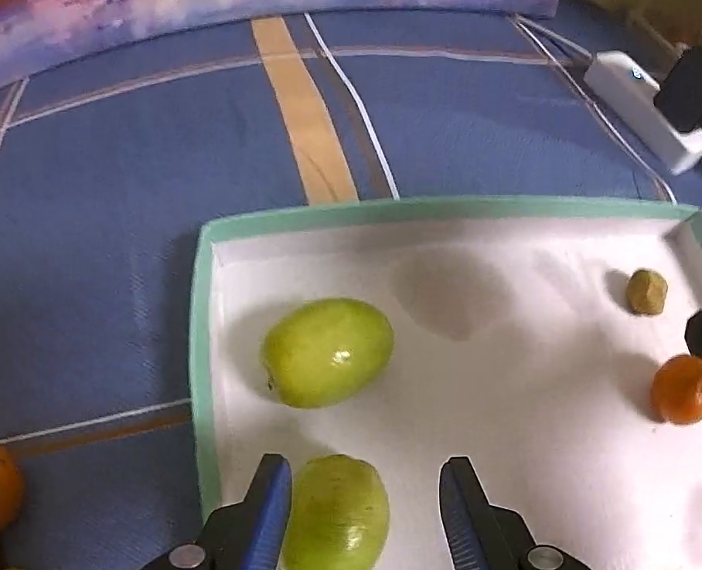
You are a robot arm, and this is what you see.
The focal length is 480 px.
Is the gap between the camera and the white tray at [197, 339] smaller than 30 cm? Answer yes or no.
yes
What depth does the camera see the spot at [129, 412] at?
approximately 18 cm
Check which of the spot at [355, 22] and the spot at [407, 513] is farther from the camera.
the spot at [355, 22]
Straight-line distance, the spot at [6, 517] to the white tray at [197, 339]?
approximately 11 cm
